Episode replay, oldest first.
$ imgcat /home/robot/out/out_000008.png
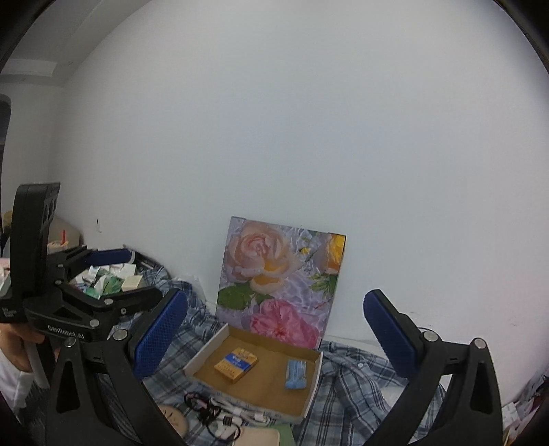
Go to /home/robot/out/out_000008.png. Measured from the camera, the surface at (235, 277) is 0.54 meters away.
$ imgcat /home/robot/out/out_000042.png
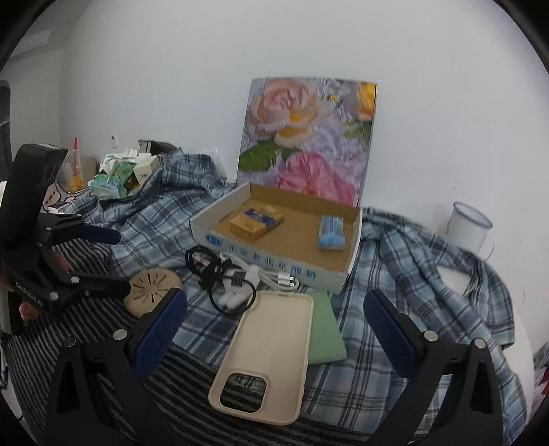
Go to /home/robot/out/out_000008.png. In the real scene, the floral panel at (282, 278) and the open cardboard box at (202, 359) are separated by 0.26 meters, point to point.
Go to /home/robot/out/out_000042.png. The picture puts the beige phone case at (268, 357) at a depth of 0.17 meters.
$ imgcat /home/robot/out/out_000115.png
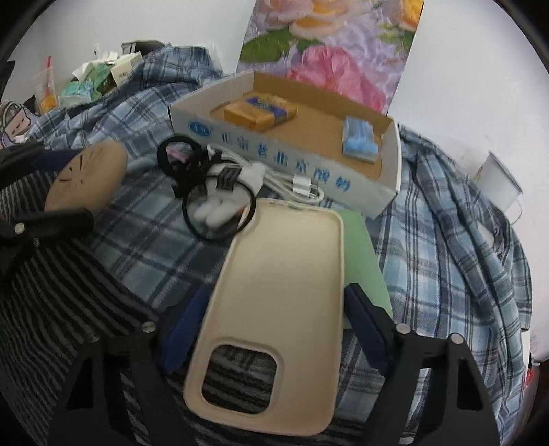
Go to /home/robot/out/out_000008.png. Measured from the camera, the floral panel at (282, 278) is 0.49 meters away.
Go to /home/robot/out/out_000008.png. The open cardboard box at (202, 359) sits 0.37 meters from the camera.
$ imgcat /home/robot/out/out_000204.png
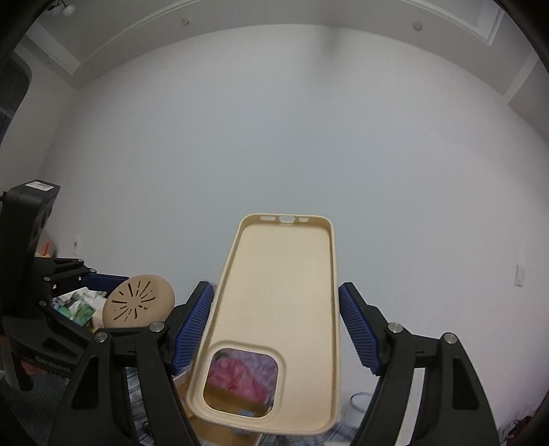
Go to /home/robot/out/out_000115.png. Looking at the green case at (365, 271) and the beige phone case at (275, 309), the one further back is the green case.
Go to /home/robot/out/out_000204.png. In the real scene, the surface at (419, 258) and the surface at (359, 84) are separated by 0.67 meters, point to point.
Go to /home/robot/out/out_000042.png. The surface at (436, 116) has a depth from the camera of 0.31 meters.
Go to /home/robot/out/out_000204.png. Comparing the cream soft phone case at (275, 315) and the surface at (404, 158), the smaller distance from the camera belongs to the cream soft phone case at (275, 315).
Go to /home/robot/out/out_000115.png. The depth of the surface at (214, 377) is 0.09 meters.
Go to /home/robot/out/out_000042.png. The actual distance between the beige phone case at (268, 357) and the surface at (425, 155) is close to 0.49 meters.
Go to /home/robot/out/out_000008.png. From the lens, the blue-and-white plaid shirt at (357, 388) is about 0.31 meters away.
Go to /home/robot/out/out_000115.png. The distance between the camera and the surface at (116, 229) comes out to 0.14 meters.
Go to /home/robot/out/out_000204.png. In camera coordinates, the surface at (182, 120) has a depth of 0.75 meters.
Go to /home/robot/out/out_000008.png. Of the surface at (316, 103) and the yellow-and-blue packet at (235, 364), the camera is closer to the yellow-and-blue packet at (235, 364).
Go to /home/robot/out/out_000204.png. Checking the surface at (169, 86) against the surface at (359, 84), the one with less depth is the surface at (359, 84).
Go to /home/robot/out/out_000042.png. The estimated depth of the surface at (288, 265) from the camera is 0.26 meters.
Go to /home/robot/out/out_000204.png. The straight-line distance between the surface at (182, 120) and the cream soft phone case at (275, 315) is 0.90 meters.
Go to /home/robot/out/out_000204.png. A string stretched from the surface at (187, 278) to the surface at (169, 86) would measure 0.94 meters.
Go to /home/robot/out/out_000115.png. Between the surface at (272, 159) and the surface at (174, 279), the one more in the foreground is the surface at (174, 279).
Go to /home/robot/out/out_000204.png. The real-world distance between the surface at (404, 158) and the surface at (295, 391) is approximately 0.73 meters.
